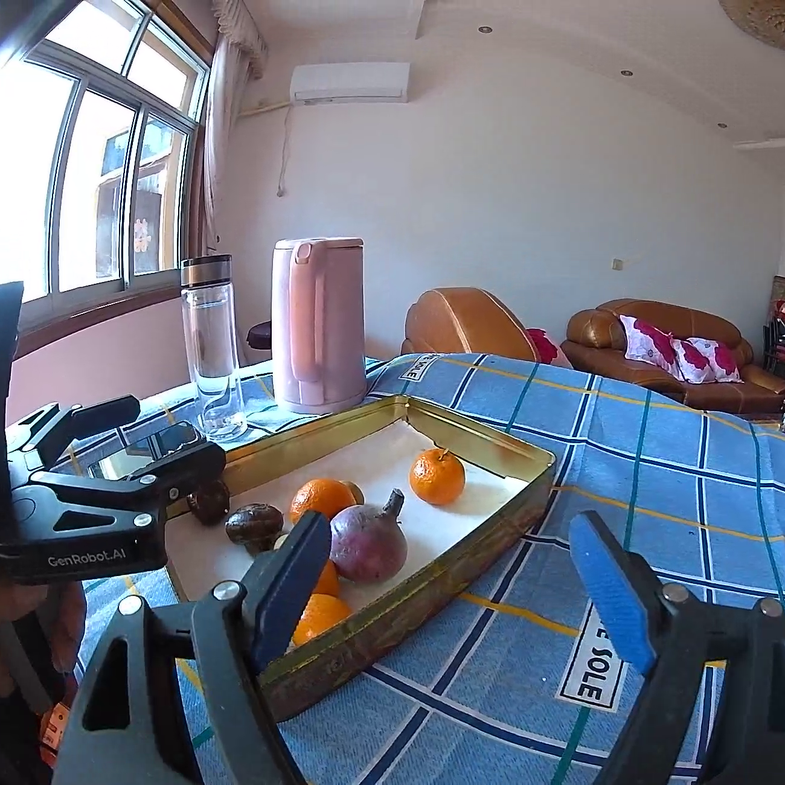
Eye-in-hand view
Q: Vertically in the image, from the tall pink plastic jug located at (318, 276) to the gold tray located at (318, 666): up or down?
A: down
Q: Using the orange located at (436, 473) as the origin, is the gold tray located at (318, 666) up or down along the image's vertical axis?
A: down
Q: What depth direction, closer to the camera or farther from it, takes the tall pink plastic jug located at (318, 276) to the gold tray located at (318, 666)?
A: closer
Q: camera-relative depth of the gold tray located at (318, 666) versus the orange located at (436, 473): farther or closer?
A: closer
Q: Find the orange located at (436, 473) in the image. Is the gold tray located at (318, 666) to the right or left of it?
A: left
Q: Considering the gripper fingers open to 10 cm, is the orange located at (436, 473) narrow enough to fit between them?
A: yep
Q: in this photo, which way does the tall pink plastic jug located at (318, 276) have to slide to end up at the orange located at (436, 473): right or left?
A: right
